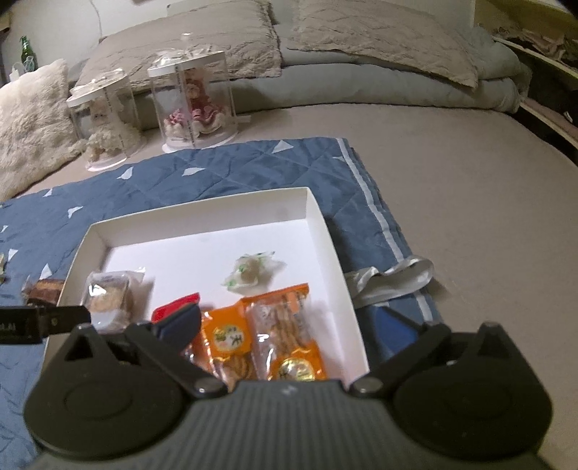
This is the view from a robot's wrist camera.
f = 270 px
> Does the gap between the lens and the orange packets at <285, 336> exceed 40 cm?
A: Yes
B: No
B
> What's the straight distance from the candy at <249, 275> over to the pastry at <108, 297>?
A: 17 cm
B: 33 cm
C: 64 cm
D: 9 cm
A
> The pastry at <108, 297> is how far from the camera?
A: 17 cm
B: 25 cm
B
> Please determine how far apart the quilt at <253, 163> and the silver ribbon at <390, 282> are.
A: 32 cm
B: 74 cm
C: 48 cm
A
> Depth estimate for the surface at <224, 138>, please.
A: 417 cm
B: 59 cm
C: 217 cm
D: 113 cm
B
